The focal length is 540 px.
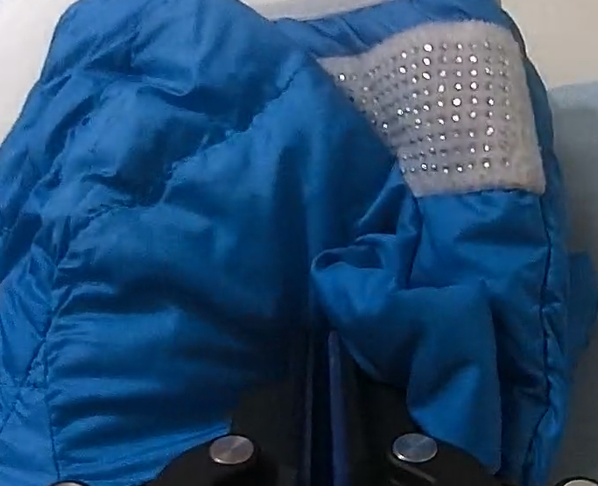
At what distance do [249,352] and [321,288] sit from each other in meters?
0.02

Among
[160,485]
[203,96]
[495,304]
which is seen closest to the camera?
[160,485]

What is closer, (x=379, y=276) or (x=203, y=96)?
(x=379, y=276)

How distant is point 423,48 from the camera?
11.7cm

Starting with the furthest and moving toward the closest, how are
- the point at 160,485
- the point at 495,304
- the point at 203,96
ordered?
the point at 203,96, the point at 495,304, the point at 160,485

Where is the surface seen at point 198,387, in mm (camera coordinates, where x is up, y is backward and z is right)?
(-30, -108, -21)

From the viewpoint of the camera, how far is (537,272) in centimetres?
9.7

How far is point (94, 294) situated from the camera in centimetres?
11.0

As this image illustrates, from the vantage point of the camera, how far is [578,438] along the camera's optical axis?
0.11 metres

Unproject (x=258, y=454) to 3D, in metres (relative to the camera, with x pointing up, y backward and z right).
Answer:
(-0.032, -0.078, -0.006)

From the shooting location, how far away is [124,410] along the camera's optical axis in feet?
0.35

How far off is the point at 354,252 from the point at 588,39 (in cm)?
12.1

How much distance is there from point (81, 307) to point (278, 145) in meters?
0.06

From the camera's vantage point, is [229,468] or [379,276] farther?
[379,276]

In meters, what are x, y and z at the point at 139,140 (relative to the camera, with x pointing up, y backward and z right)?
(0.025, -0.128, -0.039)

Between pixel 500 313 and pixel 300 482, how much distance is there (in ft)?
0.16

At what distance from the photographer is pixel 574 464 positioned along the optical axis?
0.364ft

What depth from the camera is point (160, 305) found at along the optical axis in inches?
4.36

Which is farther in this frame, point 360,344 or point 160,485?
point 360,344

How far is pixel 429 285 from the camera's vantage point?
10.4 centimetres

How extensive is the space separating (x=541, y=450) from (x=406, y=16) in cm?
10.8

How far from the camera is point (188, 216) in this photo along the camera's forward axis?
115 millimetres
